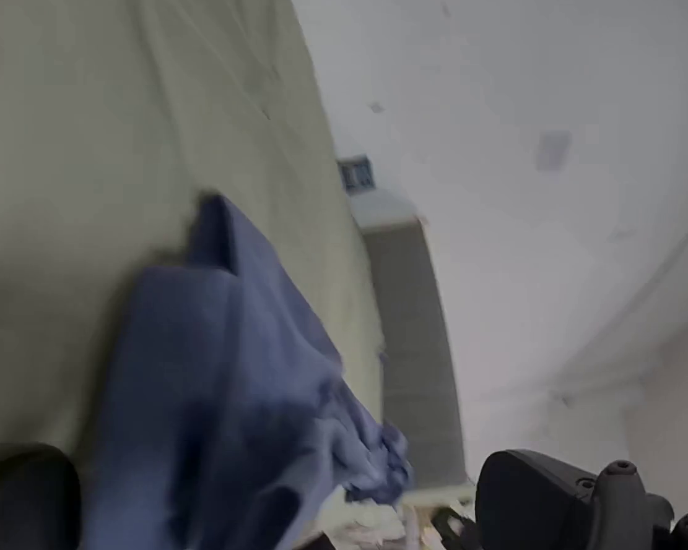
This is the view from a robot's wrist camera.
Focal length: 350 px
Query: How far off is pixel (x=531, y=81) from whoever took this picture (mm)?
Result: It's 1132 mm away.
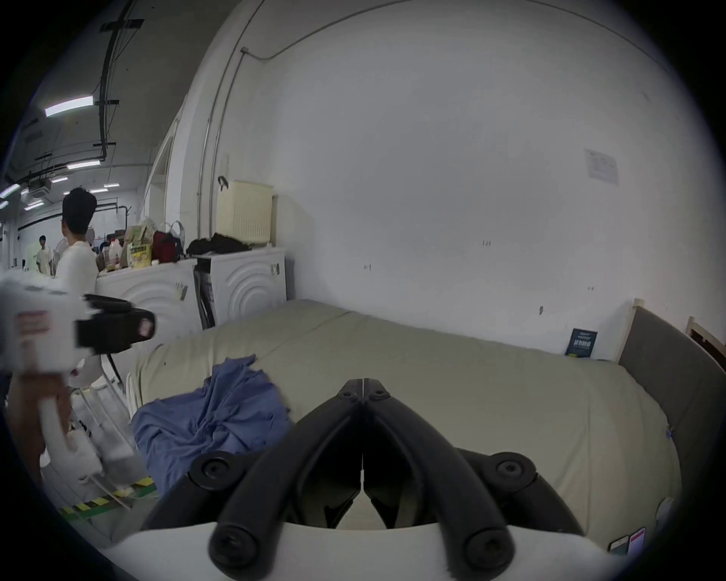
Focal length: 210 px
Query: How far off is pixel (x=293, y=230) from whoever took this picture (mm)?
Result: It's 1510 mm away.
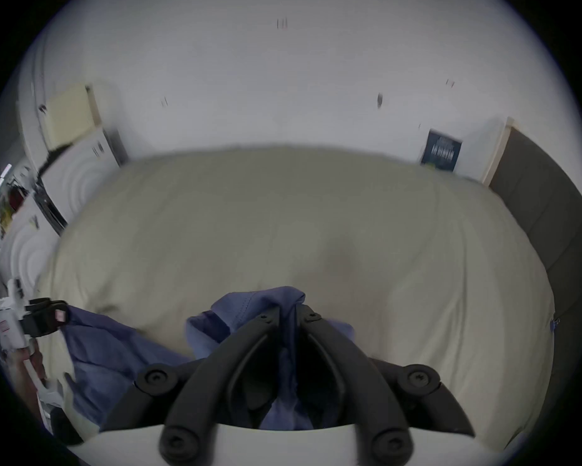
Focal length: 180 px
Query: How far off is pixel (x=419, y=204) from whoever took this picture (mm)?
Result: It's 354 mm away.
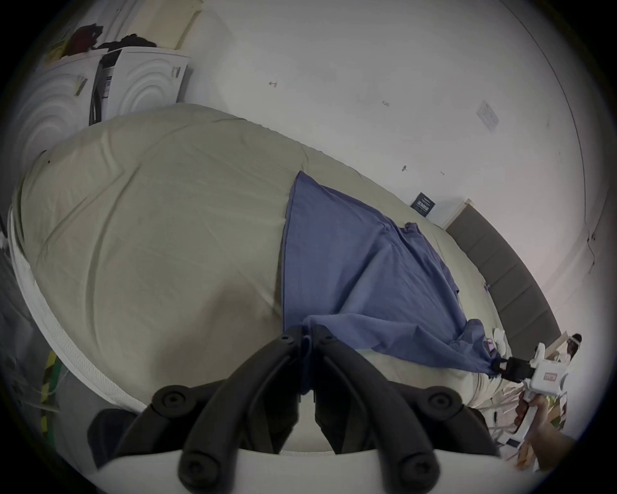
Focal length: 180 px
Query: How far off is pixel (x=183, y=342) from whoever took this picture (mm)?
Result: It's 130 mm away.
